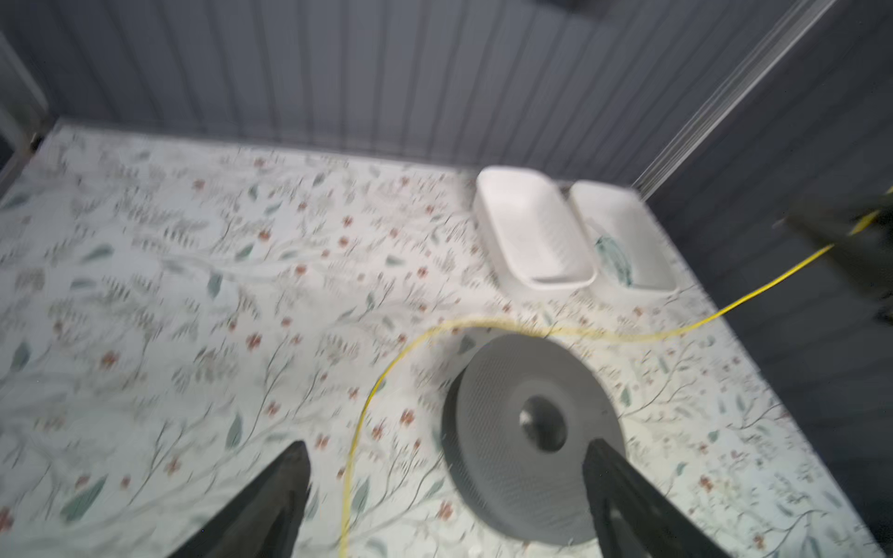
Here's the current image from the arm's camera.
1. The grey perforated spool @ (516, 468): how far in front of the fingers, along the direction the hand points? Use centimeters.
13.4 cm
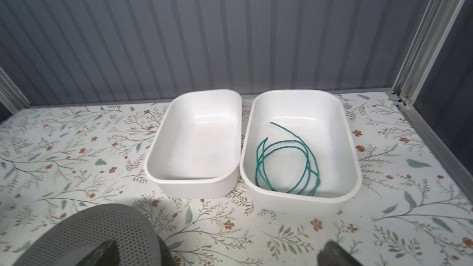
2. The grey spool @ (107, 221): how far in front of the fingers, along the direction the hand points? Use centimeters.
14.1 cm
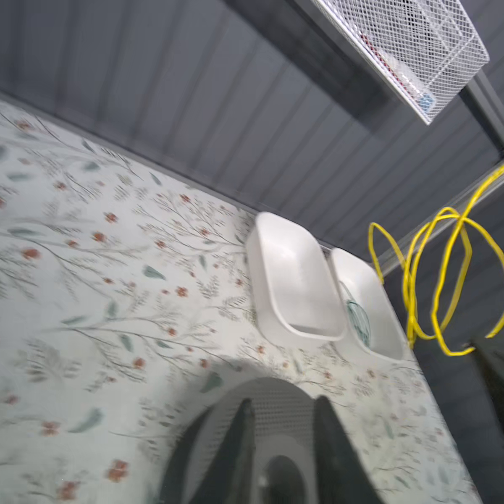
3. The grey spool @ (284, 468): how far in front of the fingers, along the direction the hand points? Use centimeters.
10.8 cm
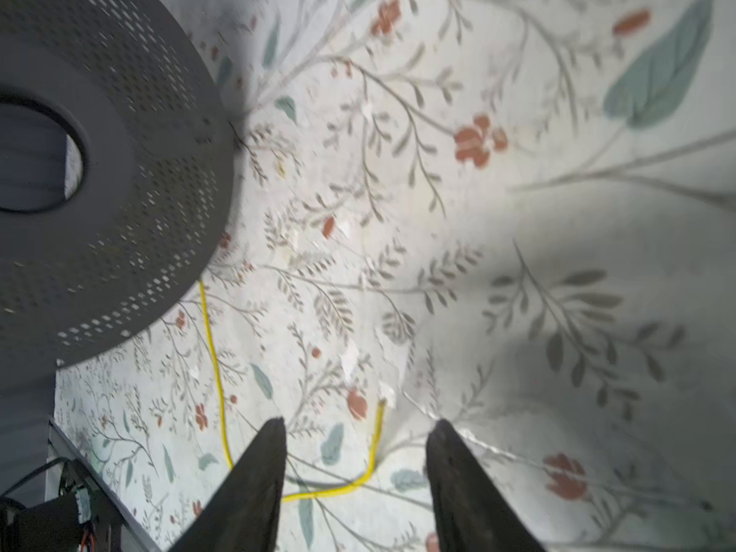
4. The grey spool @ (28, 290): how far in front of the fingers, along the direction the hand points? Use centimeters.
6.6 cm
